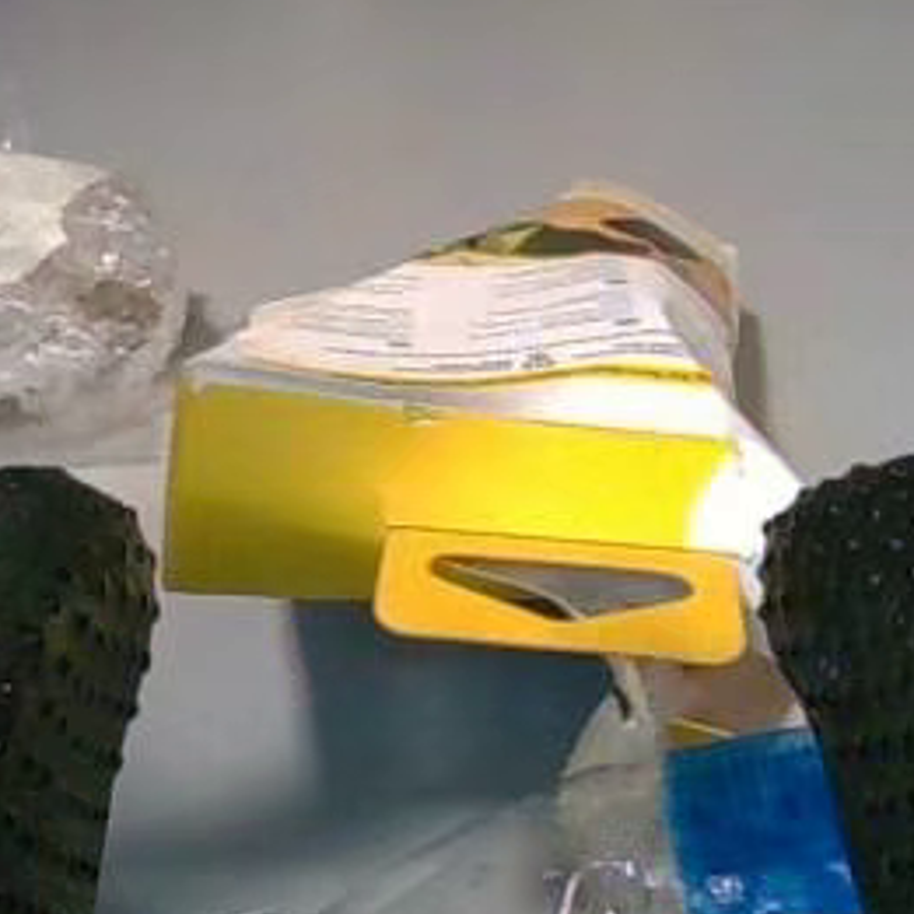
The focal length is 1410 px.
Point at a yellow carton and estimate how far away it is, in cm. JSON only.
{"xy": [488, 442], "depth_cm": 20.0}
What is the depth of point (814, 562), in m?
0.102
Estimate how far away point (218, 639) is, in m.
0.266
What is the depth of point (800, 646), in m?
0.104
